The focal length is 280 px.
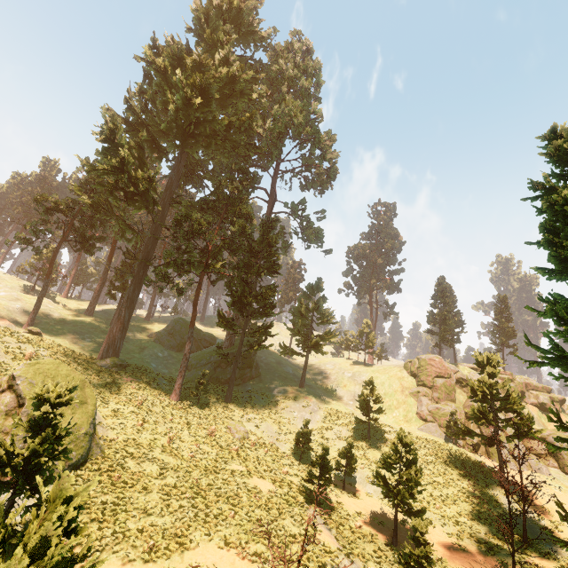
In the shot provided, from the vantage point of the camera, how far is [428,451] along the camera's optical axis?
2889 cm

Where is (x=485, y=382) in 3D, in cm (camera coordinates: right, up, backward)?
(1828, -892, -2583)

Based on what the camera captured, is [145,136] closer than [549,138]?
No

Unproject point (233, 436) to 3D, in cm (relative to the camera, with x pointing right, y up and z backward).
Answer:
(-433, -1315, -2453)

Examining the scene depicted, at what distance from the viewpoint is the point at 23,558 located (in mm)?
2451

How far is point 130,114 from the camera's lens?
131ft

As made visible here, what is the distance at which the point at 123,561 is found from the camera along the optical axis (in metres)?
10.8

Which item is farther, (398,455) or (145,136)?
(145,136)

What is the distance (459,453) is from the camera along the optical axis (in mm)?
29797

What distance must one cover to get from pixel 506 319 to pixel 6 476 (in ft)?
240

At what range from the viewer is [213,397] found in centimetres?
3281

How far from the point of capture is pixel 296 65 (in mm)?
43969

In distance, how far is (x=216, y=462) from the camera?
19.5m

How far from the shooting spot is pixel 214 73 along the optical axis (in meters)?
35.1

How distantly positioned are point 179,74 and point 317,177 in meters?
25.2

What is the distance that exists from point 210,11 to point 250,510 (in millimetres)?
57759

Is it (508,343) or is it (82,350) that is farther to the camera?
(508,343)

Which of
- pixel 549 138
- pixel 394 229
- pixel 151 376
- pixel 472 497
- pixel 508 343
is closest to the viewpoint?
pixel 549 138

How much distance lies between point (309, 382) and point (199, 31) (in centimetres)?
5494

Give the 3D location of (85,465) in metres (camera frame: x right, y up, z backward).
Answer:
(-10.30, -9.43, -14.75)

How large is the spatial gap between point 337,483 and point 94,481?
2547 cm

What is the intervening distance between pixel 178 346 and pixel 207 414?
19.0 m

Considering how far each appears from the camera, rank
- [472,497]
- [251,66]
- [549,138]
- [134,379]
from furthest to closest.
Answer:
[251,66], [134,379], [472,497], [549,138]
